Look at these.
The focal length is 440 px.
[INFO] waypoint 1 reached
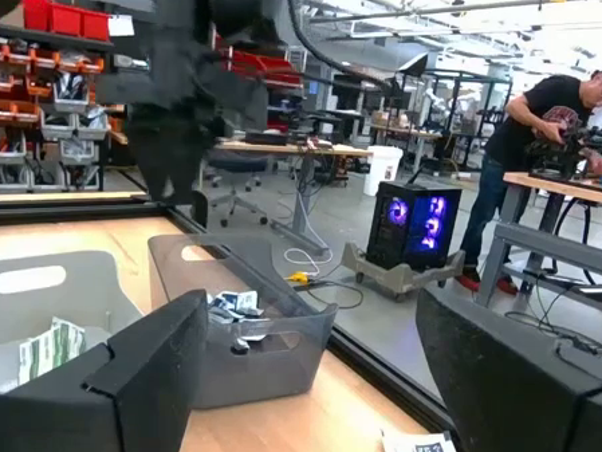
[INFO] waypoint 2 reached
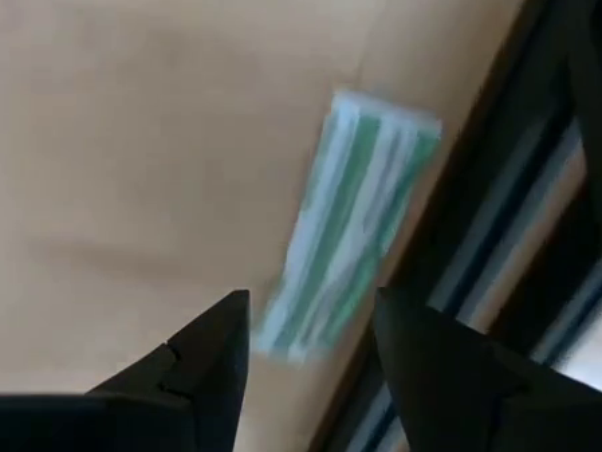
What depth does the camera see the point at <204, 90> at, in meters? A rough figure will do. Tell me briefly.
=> 0.1 m, roughly.
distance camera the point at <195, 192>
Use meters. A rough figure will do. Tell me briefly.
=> Around 0.1 m.
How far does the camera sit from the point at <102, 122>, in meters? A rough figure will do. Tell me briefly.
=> Looks like 0.1 m.
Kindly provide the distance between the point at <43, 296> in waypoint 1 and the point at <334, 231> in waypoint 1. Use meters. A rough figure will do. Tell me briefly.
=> Around 3.0 m, point to point.
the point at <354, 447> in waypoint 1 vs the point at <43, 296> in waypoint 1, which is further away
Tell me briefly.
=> The point at <43, 296> in waypoint 1, by depth.
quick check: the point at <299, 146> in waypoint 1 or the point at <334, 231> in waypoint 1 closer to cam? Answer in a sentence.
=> The point at <299, 146> in waypoint 1 is nearer.
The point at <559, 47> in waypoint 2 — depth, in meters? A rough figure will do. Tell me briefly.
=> About 0.1 m from the camera.
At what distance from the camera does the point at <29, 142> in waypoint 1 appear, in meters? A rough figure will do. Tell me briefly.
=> 2.2 m, roughly.
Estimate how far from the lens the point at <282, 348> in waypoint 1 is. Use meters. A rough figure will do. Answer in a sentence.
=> The camera is 0.4 m from the point at <282, 348> in waypoint 1.
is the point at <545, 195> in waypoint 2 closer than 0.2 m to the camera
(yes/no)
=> Yes.
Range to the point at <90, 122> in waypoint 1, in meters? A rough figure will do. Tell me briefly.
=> 2.2 m or so.
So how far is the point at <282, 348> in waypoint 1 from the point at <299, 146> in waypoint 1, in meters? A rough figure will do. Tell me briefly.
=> Just about 2.5 m.
